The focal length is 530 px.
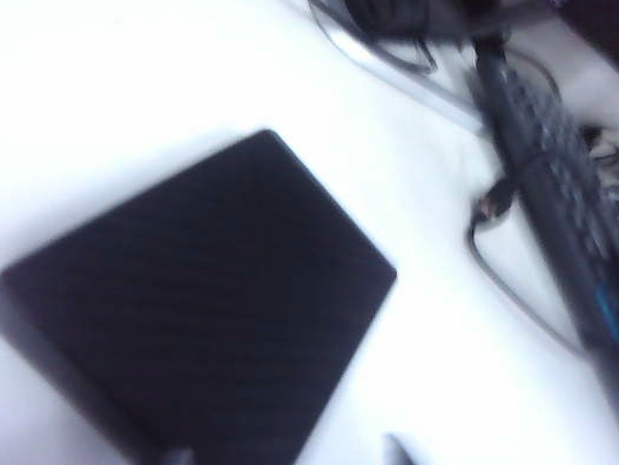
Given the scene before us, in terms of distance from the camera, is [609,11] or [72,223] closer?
[72,223]

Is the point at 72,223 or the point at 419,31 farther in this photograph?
the point at 419,31

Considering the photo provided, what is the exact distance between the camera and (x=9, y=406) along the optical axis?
107 millimetres

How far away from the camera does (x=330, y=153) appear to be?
0.718ft

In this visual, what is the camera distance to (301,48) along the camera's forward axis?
246 millimetres

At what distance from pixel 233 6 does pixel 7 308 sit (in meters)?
0.16

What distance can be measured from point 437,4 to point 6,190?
0.30 meters

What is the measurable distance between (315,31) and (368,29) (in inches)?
2.23

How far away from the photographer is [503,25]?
0.40 meters

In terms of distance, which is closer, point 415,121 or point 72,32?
point 72,32

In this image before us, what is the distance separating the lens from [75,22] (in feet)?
0.55

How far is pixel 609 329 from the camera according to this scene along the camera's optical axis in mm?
294

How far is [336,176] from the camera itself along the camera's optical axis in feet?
0.70

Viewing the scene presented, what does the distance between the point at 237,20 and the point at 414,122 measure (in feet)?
0.35

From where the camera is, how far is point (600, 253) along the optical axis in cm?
33.3

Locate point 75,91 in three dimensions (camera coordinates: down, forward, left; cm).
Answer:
(-4.0, 15.5, 6.5)

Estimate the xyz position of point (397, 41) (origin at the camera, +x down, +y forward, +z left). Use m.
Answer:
(-0.116, 0.324, -0.054)

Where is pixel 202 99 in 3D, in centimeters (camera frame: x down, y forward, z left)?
(-4.6, 18.7, 3.7)

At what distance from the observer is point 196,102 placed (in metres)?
0.18

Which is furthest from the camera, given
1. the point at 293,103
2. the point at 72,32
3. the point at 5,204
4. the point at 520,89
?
the point at 520,89

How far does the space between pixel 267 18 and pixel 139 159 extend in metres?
0.12

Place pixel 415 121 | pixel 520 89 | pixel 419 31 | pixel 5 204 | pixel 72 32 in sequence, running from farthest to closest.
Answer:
1. pixel 520 89
2. pixel 419 31
3. pixel 415 121
4. pixel 72 32
5. pixel 5 204
